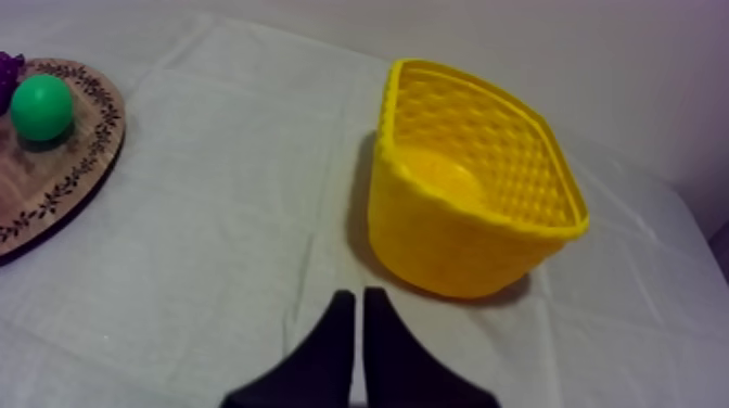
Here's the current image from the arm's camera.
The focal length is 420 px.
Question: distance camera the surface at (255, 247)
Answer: It's roughly 32.8 cm from the lens.

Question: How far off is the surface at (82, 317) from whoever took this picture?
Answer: Maybe 23.4 cm.

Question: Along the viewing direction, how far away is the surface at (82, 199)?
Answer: I'd estimate 29.6 cm.

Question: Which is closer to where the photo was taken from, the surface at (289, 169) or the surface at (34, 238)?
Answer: The surface at (34, 238) is in front.

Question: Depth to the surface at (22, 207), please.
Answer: It's roughly 25.9 cm from the lens.

